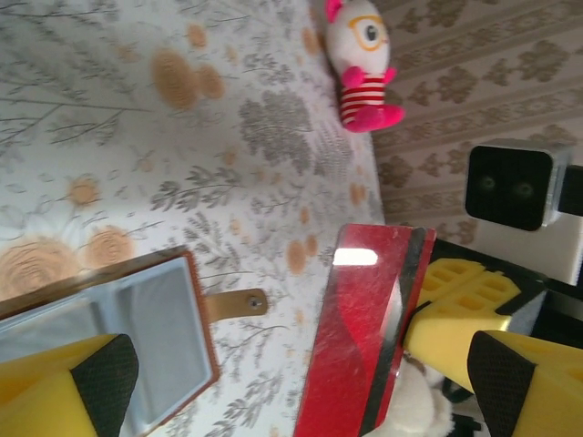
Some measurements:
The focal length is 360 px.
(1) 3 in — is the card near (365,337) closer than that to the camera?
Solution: No.
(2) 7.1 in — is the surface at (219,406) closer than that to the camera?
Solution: No.
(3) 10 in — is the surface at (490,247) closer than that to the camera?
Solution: Yes.
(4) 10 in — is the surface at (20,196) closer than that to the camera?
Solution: Yes.
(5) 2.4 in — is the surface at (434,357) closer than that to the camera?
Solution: No.
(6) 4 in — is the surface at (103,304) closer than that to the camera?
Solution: No.
